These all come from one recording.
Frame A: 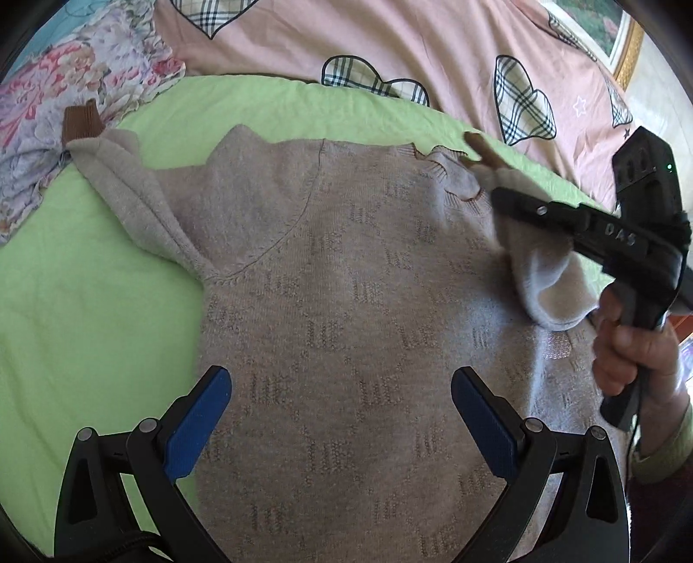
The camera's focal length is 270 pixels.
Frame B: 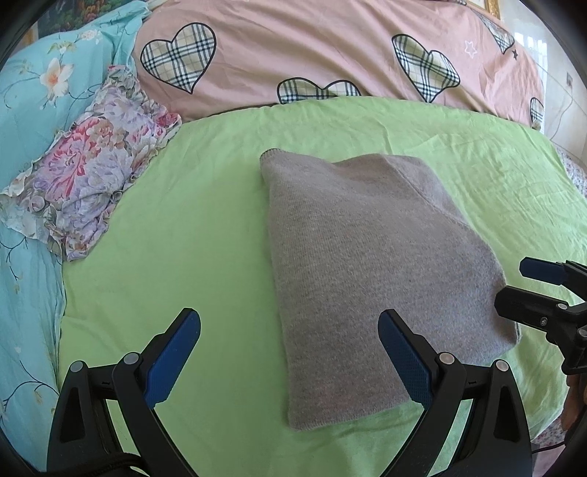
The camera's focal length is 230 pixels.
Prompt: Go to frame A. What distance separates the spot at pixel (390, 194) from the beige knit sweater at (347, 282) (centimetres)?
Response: Just about 11.0 cm.

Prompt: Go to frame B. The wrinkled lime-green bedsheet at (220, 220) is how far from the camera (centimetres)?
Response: Its depth is about 29.0 cm.

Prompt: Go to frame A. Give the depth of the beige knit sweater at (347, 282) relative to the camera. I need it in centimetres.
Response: 18.7 cm.

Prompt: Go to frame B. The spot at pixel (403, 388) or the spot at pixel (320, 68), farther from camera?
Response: That would be the spot at pixel (320, 68).

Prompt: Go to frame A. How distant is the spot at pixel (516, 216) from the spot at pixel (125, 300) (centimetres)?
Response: 28.8 cm

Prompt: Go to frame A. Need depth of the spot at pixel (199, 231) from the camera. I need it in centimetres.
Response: Looks like 17.1 cm.

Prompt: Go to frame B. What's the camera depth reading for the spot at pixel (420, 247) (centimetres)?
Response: Depth: 17.1 cm.

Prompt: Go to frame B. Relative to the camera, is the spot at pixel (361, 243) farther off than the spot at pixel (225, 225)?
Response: no

